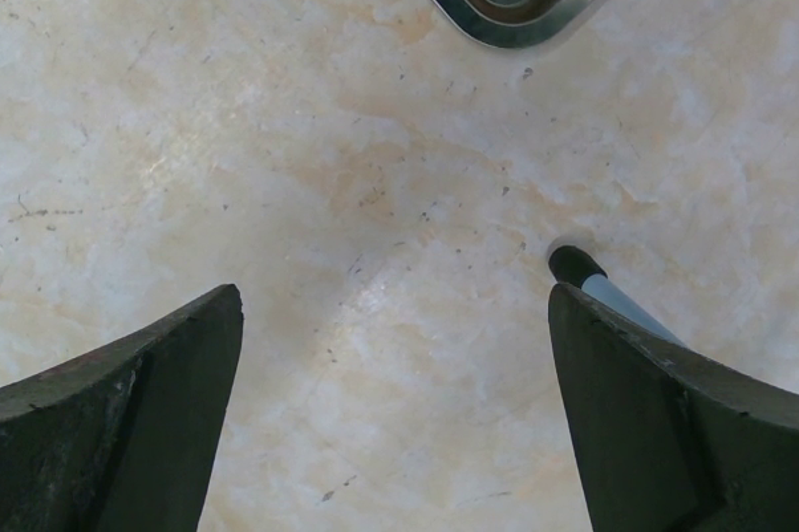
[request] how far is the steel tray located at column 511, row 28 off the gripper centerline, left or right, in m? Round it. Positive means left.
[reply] -0.05
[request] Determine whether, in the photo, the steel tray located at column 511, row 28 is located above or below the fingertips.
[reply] above
